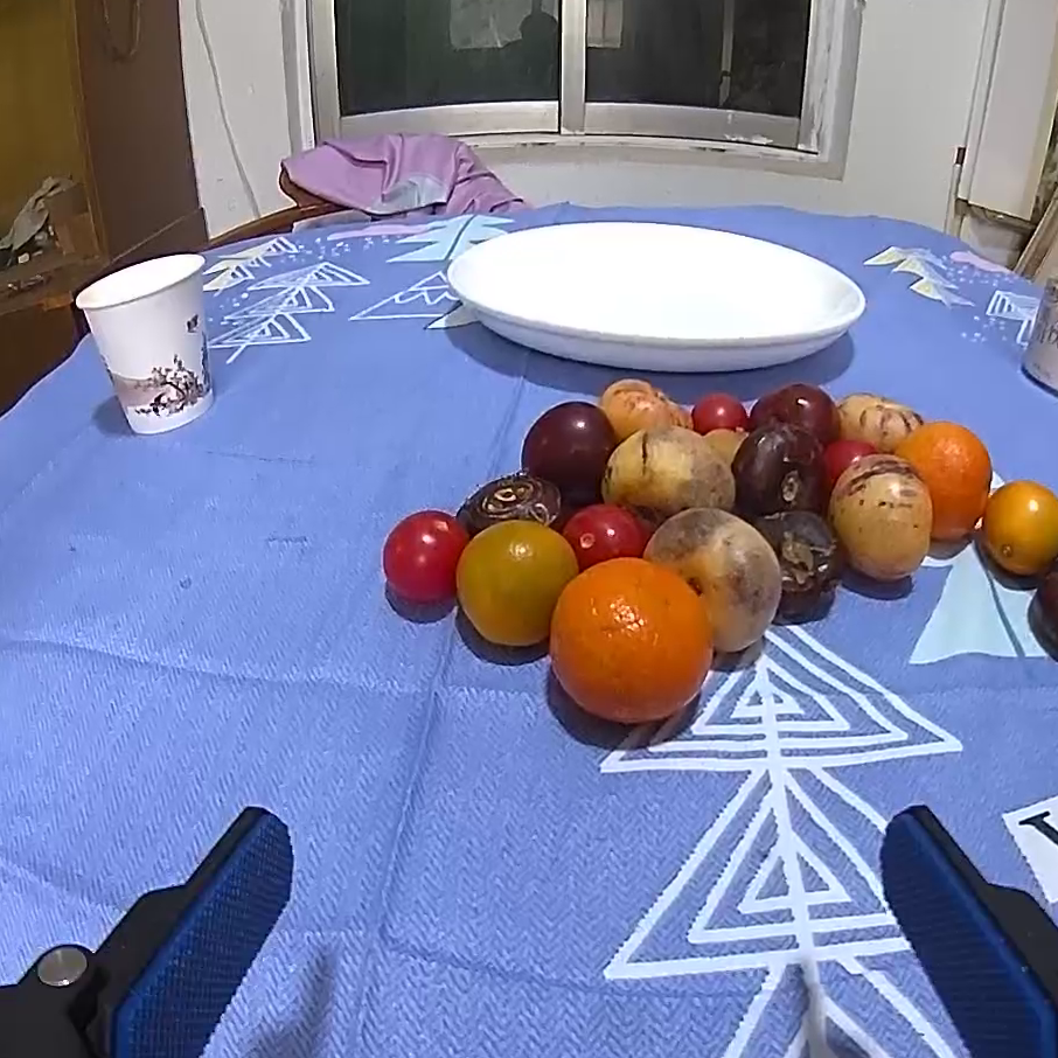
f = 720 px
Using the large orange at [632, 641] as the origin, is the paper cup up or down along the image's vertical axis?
Up.
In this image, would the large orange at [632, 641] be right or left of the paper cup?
Right.
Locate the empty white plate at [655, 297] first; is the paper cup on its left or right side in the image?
Left.
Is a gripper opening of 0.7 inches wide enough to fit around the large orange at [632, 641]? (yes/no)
No.
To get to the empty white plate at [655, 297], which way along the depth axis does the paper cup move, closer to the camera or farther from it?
Farther.
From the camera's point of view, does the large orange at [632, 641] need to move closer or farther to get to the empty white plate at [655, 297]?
Farther.
